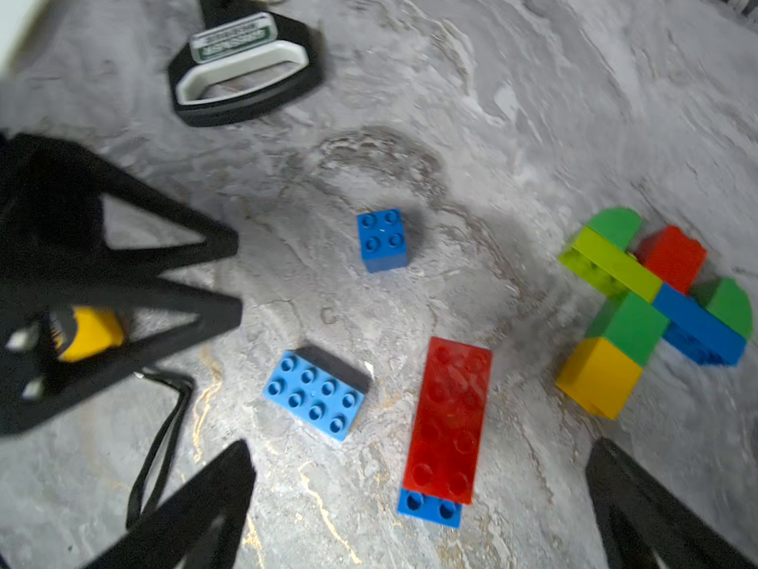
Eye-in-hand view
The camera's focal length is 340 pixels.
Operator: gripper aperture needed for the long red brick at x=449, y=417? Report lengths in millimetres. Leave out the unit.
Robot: 32
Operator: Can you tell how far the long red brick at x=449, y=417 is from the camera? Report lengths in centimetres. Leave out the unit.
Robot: 15.7
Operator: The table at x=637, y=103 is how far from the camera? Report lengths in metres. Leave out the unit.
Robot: 0.310
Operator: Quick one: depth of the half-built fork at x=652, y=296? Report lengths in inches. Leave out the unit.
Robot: 9.4
